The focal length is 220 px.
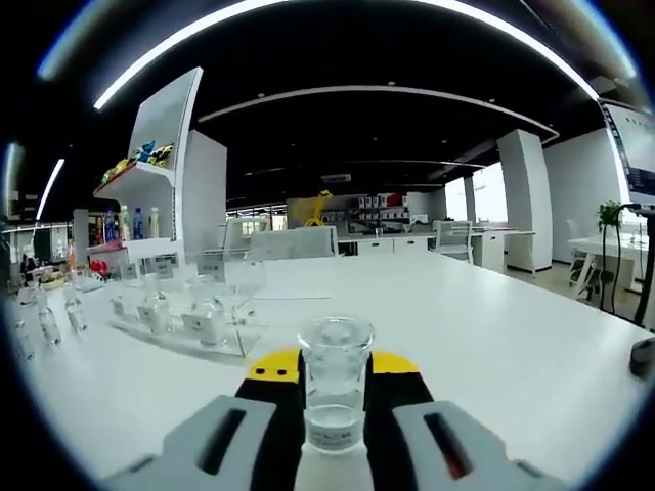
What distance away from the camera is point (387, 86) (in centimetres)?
216.2

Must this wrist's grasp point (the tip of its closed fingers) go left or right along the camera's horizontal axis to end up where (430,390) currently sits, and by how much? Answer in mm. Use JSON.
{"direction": "right", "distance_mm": 72}

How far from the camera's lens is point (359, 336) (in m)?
0.098

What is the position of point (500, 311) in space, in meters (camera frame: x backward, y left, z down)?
(-0.265, -0.268, 0.106)

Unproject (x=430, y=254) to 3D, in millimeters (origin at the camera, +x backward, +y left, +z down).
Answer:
(-953, -444, 36)

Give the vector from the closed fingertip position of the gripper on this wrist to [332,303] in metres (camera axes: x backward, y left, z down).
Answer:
(-0.281, 0.019, 0.054)

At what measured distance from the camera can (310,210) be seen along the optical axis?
268.8cm

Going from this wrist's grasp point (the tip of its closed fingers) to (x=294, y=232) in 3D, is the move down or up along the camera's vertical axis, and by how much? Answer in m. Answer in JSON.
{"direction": "up", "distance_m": 0.131}

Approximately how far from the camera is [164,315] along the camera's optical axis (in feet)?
0.735

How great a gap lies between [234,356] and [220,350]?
0.068ft

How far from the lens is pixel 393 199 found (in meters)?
4.703

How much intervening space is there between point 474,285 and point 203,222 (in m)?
3.304

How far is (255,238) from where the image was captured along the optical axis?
1.160 metres

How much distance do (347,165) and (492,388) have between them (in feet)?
16.771

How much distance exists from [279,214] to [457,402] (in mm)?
5069

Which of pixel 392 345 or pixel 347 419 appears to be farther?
pixel 392 345

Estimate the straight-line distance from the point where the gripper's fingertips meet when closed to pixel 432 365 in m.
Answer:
0.123

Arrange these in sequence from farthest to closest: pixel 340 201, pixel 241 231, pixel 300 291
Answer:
1. pixel 340 201
2. pixel 241 231
3. pixel 300 291

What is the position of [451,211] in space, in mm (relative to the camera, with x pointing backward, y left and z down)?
(-4528, -2720, -834)

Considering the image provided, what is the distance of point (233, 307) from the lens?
243 millimetres

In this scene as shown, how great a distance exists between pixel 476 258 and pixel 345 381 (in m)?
2.911

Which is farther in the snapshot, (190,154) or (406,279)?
(190,154)

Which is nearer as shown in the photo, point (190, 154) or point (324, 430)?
point (324, 430)

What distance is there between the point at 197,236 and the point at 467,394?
324.2 centimetres

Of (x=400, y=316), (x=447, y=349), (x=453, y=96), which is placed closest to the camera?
(x=447, y=349)

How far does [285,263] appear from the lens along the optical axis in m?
0.986

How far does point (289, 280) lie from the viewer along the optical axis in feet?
2.032
